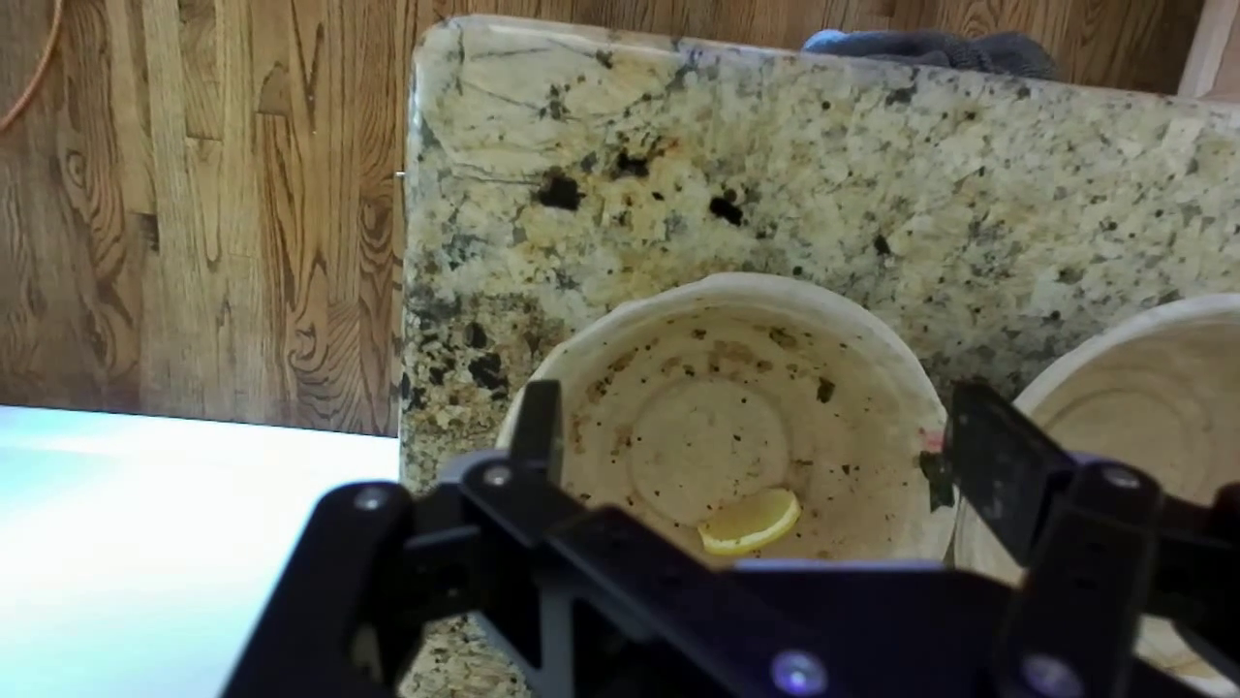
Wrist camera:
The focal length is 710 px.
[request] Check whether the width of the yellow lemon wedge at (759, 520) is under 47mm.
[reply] Yes
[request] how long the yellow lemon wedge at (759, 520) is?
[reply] Approximately 53mm.
